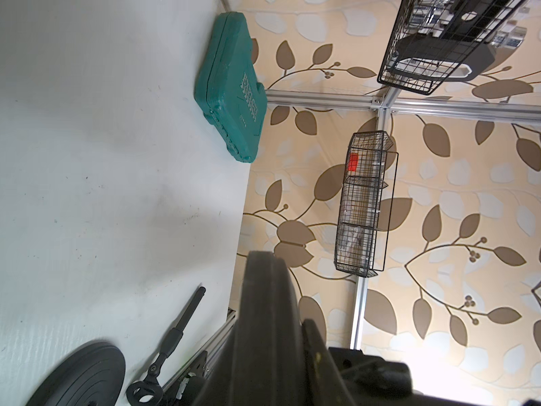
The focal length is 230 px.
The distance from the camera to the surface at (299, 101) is 79.8 centimetres.
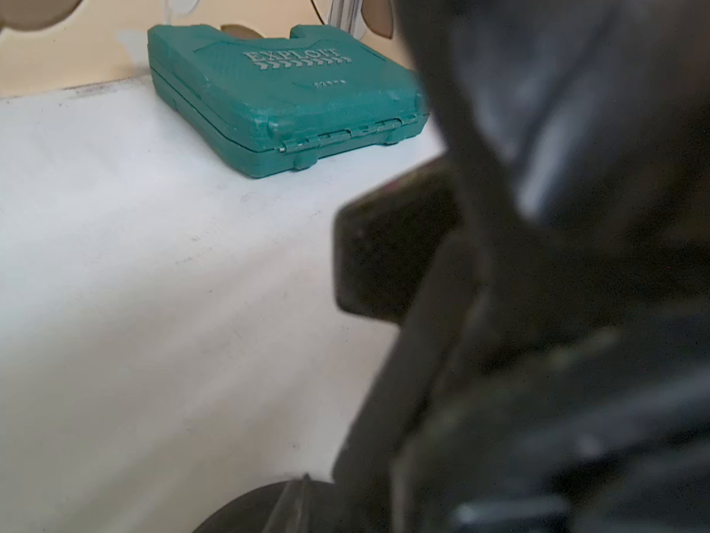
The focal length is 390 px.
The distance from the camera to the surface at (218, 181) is 32.2 centimetres.
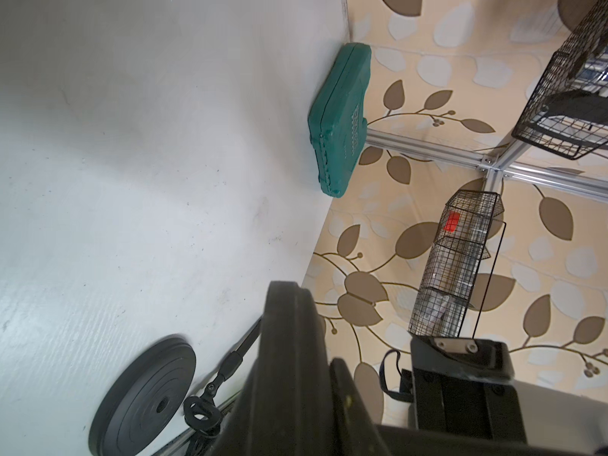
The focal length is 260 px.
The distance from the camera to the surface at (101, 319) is 20.0 centimetres.
